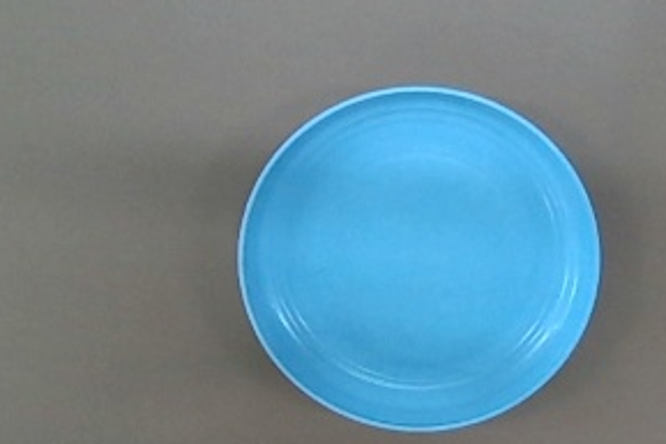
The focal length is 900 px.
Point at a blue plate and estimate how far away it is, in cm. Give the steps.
Location: (418, 247)
Endpoints: (240, 258), (598, 258)
Size in pixels = 598 - 240 = 358 px
Physical size: about 19.6 cm
Depth = focal length * physical size / size in pixels = 900 * 19.6 / 358 = 49.3 cm
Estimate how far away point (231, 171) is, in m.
0.50
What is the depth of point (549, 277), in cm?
50.7
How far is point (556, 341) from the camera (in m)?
0.51
